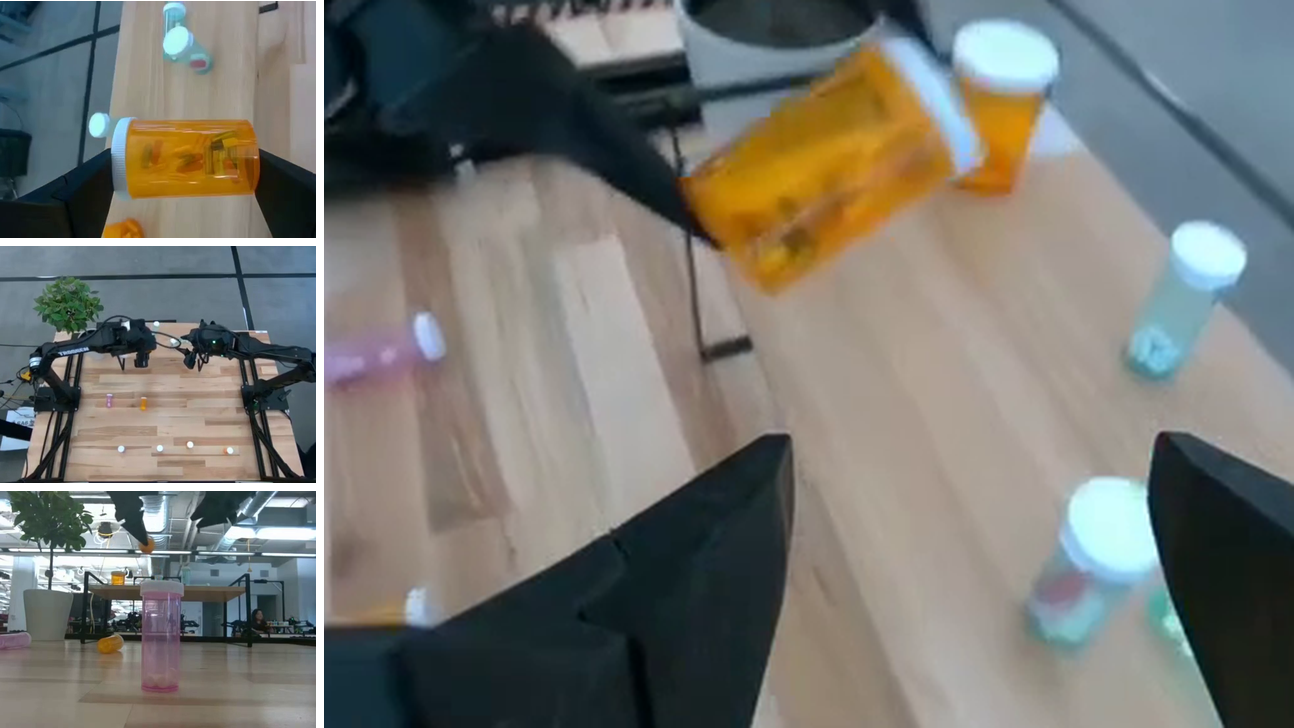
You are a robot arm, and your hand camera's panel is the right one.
Measured at the fingertips, my distance to the upright orange bottle at column 1003, row 103 is 26.6 centimeters.
